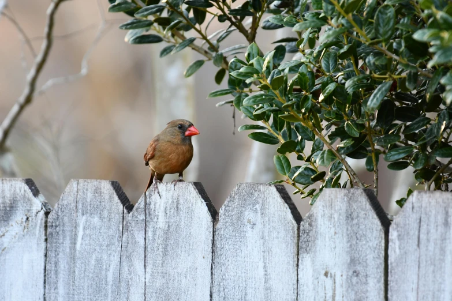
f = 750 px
Could you figure out which of the glossy green leaf near (385, 22) and the point at (155, 146) is farther away?
(1) the glossy green leaf near (385, 22)
(2) the point at (155, 146)
Answer: 2
Could you figure out which of the thin twig near (373, 155) and the point at (9, 229) is farther away?
(1) the point at (9, 229)
(2) the thin twig near (373, 155)
Answer: 1
Does the point at (435, 256) lie beyond 60 centimetres of the camera?
(1) No
(2) Yes
Answer: 2
Distance of the point at (253, 194) from the lens?
(1) 38 centimetres
(2) 198 centimetres
(3) 114 centimetres
(4) 65 centimetres
Answer: 3
